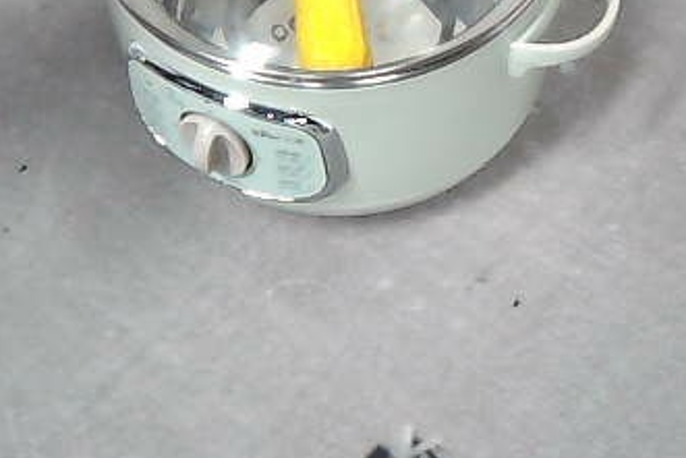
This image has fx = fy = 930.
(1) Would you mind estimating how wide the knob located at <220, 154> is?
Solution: About 0.037m.
